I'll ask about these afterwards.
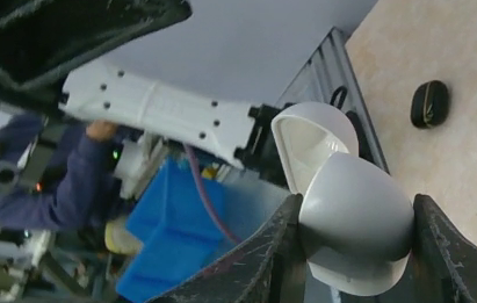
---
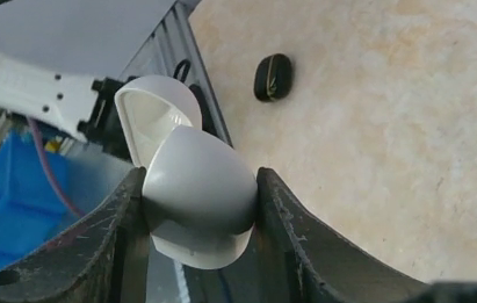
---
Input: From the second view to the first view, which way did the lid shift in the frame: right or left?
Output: right
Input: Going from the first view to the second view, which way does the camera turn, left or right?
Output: right
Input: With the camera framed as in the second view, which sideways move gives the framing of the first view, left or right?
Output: left
